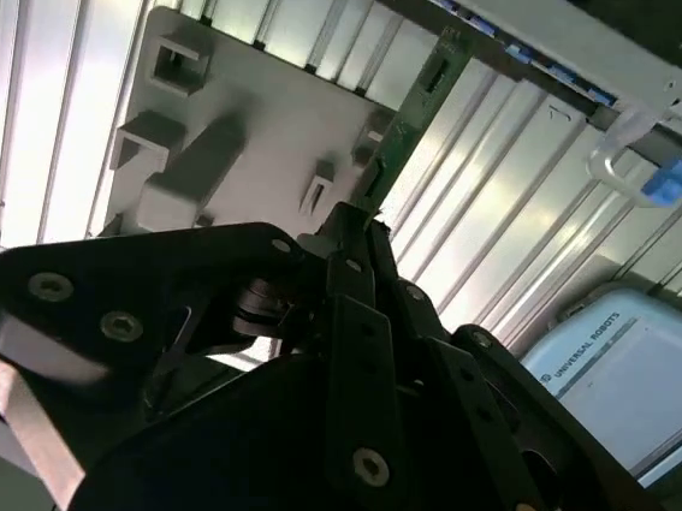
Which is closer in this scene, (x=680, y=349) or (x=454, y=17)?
(x=454, y=17)

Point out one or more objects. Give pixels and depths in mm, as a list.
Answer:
- ram [416,104]: 158 mm

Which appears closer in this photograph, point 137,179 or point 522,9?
point 522,9

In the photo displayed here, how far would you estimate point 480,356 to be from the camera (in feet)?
0.379

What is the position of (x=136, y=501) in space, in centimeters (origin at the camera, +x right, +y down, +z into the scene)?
(-2.3, 2.8, 5.2)

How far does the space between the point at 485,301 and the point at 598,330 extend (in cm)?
9.4

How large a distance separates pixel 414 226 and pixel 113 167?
238 millimetres

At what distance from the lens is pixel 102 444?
2.44 inches

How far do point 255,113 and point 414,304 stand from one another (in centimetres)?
27.1

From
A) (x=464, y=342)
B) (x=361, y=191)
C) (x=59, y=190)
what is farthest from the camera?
(x=59, y=190)

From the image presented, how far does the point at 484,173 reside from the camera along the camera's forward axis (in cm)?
37.9

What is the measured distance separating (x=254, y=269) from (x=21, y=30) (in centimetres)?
34.9

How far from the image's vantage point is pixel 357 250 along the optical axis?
129 millimetres

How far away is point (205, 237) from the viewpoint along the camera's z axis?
100 millimetres

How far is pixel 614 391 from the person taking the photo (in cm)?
44.9

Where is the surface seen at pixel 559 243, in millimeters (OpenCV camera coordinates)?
(186, -10, 409)

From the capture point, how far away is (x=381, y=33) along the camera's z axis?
0.329 meters

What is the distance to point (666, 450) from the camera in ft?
1.615
